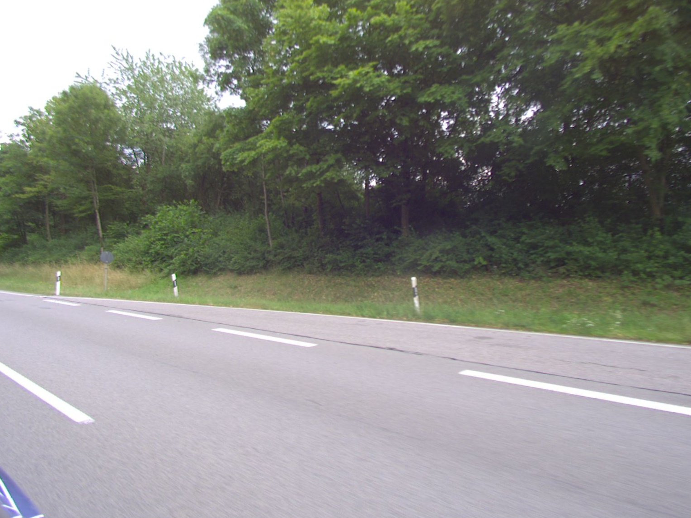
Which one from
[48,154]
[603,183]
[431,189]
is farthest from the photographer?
[48,154]

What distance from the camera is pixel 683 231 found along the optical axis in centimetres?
1230

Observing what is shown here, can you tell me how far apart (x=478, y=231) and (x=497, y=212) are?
1.98 meters

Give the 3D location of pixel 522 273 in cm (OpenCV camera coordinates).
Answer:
(576, 47, 1455)

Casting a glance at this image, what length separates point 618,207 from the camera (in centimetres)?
1493

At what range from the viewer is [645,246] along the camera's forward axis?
43.9 feet

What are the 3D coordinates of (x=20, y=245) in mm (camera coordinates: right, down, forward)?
(-35069, -1430, 49404)

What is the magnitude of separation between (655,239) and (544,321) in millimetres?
6267

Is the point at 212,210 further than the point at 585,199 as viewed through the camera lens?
Yes

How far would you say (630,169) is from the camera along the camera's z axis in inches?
642

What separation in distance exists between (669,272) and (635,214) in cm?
348

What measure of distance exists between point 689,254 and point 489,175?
8.18m

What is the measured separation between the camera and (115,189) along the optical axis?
3651 cm

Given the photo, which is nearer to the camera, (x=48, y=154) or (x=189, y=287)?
(x=189, y=287)

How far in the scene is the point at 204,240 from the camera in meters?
24.0

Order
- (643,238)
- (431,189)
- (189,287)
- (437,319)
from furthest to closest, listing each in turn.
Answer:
(189,287) → (431,189) → (643,238) → (437,319)

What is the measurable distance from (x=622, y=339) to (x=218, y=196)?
30849mm

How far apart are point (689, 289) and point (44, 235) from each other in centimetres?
5240

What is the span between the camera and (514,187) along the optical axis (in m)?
18.5

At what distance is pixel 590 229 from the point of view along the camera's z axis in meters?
13.4

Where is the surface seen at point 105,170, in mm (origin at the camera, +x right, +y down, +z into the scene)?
(-18591, -6735, 35369)

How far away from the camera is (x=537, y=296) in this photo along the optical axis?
43.3 feet

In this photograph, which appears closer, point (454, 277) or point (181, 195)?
point (454, 277)
